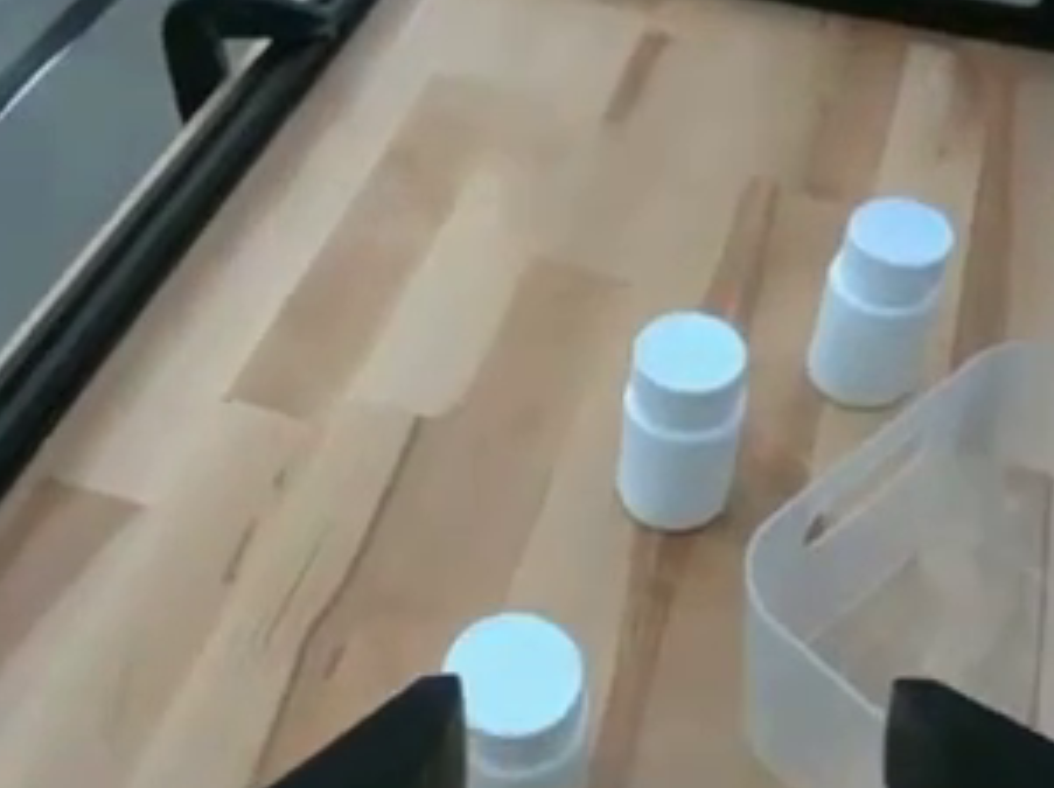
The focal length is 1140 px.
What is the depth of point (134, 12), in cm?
253.7
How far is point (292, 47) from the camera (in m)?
0.571
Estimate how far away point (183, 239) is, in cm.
50.1
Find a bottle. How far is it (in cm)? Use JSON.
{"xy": [688, 355], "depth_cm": 36.5}
